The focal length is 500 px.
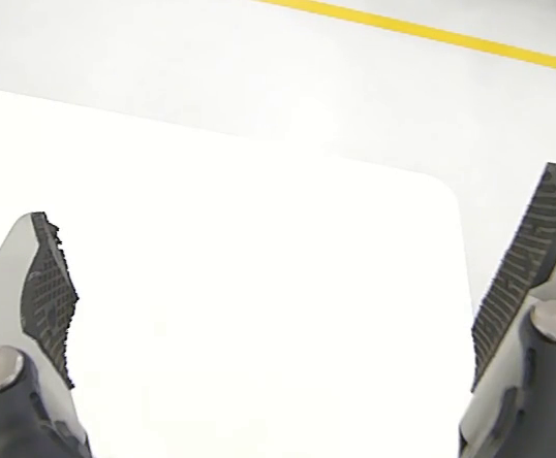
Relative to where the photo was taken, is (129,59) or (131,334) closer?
(131,334)

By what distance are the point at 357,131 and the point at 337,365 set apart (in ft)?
4.029

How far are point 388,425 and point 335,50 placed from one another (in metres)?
1.605

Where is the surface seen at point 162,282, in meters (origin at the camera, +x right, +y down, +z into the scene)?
(-0.083, 0.038, 0.354)

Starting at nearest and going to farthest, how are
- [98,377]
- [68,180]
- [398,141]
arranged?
[98,377]
[68,180]
[398,141]

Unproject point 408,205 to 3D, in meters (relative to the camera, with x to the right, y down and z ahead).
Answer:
(0.107, -0.018, 0.419)

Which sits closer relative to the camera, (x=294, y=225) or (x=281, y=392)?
(x=281, y=392)

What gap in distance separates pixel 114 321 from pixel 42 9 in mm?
1728

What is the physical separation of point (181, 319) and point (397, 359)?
146mm

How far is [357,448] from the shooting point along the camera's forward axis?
0.299 meters

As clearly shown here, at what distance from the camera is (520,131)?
156.8 centimetres

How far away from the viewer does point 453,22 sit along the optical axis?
1.936 m

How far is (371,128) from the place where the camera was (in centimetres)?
149.9

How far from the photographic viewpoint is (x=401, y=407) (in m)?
0.315

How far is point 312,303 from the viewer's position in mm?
355

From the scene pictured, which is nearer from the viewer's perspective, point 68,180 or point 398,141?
point 68,180

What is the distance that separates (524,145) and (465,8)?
33.27 inches

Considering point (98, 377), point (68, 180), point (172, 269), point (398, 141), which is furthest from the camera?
point (398, 141)

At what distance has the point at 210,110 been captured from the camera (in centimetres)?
147.3

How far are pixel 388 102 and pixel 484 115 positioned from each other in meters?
0.337

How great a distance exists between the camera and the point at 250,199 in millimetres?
406

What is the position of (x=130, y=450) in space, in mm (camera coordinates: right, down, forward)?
(-84, 124, 290)

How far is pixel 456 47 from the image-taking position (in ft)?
5.995
